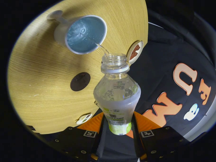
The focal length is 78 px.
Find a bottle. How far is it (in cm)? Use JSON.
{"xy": [117, 95], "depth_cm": 8.1}
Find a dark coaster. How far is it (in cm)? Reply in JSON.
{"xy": [80, 81], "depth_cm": 31.9}
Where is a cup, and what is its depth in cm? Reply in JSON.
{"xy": [82, 34], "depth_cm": 14.4}
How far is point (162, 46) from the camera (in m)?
0.691
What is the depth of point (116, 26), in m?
0.250
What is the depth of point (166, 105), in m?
0.568
